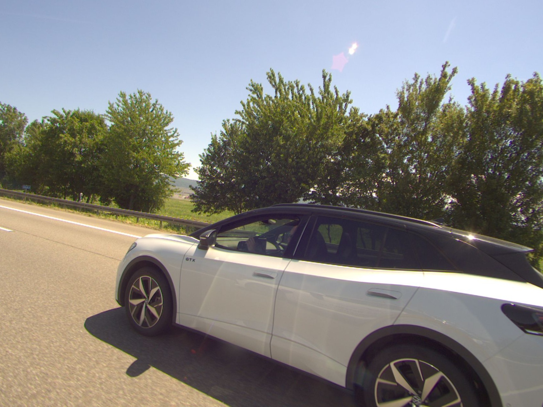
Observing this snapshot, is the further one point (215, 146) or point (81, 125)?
point (81, 125)

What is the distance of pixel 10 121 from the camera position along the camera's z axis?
38.6 metres

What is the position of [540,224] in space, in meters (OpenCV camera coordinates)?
(11.04, 0.82, 14.05)

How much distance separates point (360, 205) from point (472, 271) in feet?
48.9

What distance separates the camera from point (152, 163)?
26973 mm

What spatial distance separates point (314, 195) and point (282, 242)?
584 inches

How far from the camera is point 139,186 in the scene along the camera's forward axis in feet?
93.2

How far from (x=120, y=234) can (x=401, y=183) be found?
12065 mm

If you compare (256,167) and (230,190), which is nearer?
(256,167)

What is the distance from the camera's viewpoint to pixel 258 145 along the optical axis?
2039 centimetres

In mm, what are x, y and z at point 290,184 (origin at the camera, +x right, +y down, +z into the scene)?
(1018, -989, 18403)

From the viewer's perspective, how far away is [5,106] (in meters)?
38.9

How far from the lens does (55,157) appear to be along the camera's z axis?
3125 cm

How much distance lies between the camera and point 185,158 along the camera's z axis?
29.3 m

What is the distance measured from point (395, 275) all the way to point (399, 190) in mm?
13991

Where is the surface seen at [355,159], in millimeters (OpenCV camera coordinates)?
(4327, -2163, 17499)

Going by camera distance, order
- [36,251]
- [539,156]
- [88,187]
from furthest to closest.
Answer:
1. [88,187]
2. [539,156]
3. [36,251]

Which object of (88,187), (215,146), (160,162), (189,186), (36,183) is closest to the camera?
(215,146)

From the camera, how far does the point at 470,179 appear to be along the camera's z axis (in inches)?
567

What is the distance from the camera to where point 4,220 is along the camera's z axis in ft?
41.3

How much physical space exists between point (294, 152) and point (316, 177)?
1782 millimetres

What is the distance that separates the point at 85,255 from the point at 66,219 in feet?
34.5

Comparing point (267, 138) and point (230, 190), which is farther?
point (230, 190)
